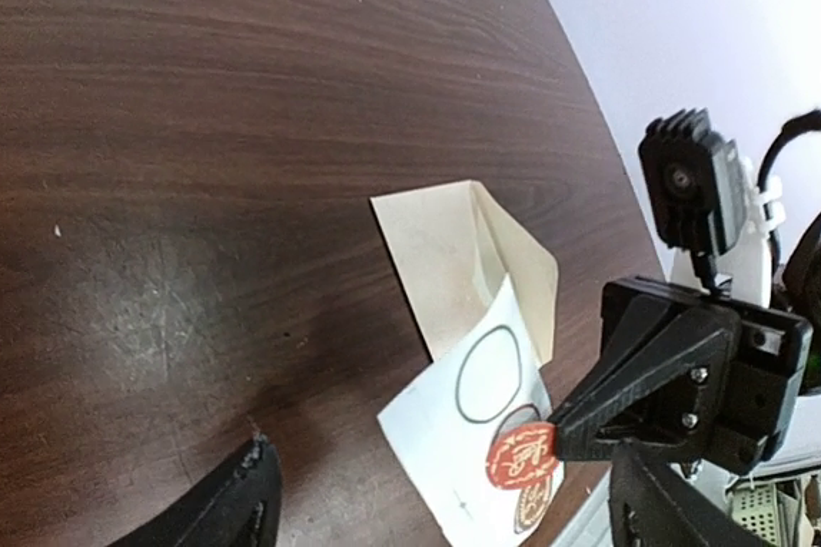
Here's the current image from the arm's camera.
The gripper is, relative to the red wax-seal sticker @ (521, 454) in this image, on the left.
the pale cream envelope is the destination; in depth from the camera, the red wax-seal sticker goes farther
